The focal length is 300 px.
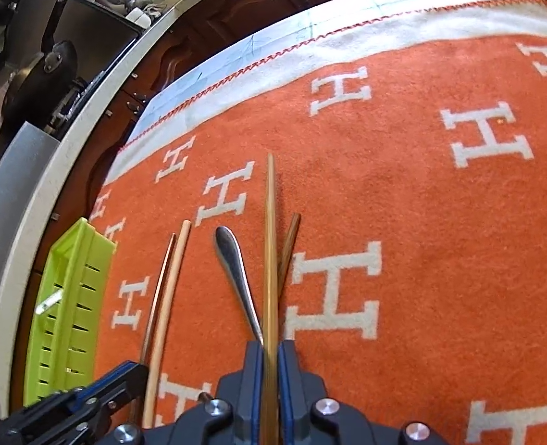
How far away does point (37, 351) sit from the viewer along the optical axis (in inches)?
9.28

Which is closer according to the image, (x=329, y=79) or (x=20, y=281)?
(x=329, y=79)

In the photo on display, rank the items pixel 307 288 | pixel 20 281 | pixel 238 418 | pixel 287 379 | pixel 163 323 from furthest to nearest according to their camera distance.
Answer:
pixel 20 281 > pixel 163 323 > pixel 307 288 > pixel 287 379 > pixel 238 418

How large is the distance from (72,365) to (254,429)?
0.22 m

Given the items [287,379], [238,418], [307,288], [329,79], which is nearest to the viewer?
[238,418]

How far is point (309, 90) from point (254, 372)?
0.20 metres

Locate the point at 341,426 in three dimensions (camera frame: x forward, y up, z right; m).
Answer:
(0.063, -0.054, 0.019)

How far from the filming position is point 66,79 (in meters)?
0.56

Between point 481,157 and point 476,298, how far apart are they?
7.2 cm

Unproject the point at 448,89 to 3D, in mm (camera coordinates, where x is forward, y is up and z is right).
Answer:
(147, 88, 108)

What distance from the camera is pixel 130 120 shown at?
54.4 cm

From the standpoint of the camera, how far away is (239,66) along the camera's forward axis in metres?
0.33

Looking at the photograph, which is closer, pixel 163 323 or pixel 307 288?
pixel 307 288

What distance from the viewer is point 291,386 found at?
0.278 ft

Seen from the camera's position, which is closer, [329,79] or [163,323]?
[163,323]

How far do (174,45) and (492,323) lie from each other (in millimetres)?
881

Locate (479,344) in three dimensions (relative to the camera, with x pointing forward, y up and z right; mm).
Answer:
(84, -42, 79)

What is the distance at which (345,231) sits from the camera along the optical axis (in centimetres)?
14.1

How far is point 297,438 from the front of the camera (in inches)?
2.49

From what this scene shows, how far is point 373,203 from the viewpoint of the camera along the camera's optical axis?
0.461ft

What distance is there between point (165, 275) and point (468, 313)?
0.635 ft

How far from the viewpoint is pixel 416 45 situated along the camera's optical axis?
18.1 centimetres

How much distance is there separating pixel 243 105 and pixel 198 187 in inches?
3.63
